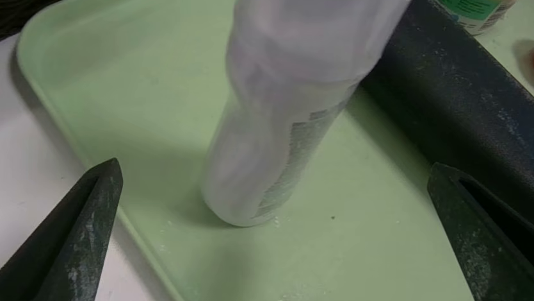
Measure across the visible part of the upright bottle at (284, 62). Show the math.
True size ~ 3.6 cm
Edge pixels: (230, 32), (349, 98)
Size in pixels = sqrt((349 - 230)**2 + (98 - 32)**2) = 136 px
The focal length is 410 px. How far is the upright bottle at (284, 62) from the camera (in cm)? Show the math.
Distance = focal length * true size / size in pixels = 410 * 3.6 / 136 = 10.9 cm
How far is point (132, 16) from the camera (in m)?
0.24
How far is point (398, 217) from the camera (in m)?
0.22
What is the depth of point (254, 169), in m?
0.15
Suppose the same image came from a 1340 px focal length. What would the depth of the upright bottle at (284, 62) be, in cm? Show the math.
Distance = focal length * true size / size in pixels = 1340 * 3.6 / 136 = 35.5 cm
